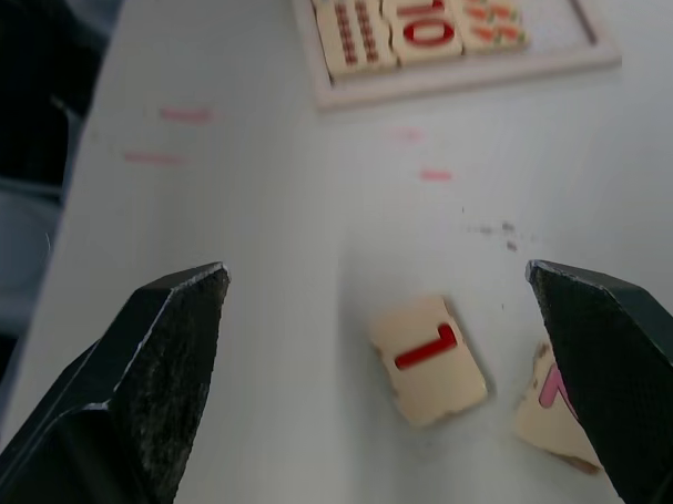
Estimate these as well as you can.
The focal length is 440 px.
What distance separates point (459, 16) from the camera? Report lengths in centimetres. 18.1
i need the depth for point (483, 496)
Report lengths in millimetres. 128
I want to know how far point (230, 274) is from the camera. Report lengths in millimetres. 146
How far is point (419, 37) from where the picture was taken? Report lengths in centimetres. 17.7
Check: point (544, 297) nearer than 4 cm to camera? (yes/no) No
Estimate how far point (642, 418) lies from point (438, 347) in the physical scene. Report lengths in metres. 0.075
